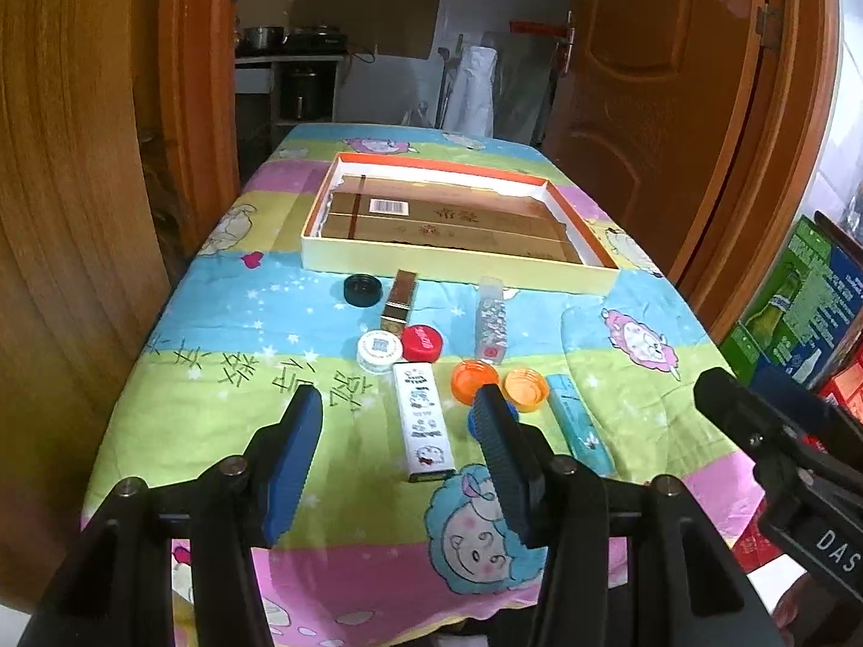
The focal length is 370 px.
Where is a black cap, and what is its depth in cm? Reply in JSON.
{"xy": [362, 290], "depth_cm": 28.8}
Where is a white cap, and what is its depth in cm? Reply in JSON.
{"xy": [379, 349], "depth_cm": 24.2}
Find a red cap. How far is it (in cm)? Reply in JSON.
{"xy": [422, 342], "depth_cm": 25.3}
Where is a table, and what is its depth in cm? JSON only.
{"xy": [616, 400], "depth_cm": 23.7}
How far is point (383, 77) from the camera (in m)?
2.00
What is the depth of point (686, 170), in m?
0.58
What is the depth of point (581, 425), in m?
0.21
